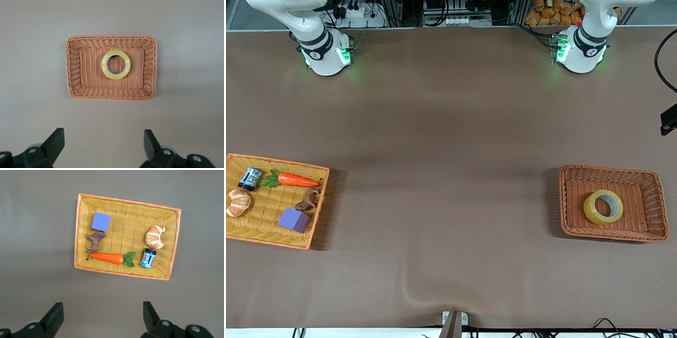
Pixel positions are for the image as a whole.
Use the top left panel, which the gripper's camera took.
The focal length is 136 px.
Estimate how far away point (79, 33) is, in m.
0.547
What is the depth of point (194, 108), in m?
0.569
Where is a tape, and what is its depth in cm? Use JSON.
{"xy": [115, 64], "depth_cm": 56.3}
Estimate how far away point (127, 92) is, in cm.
55.8
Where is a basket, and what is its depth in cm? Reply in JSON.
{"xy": [75, 66], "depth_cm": 55.5}
